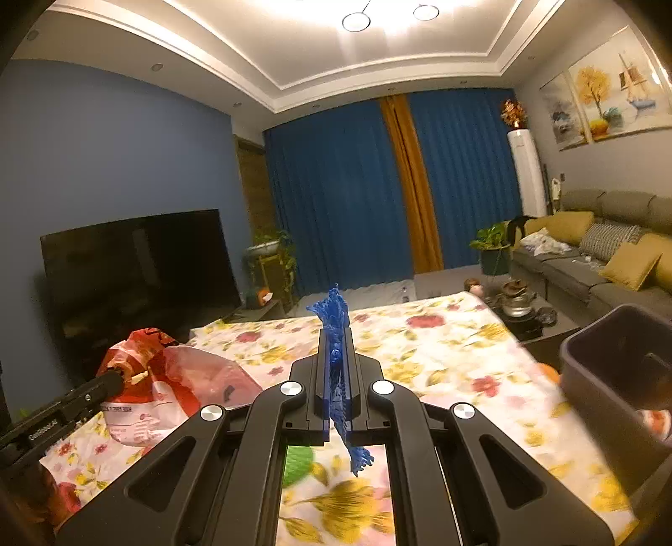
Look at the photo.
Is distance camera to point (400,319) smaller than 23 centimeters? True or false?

False

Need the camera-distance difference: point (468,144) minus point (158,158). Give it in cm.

About 119 centimeters

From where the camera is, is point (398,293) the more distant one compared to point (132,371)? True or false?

True

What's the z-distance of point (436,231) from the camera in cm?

About 288 centimeters

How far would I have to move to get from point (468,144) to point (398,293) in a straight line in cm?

About 199 centimeters

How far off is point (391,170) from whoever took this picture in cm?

About 283 centimeters

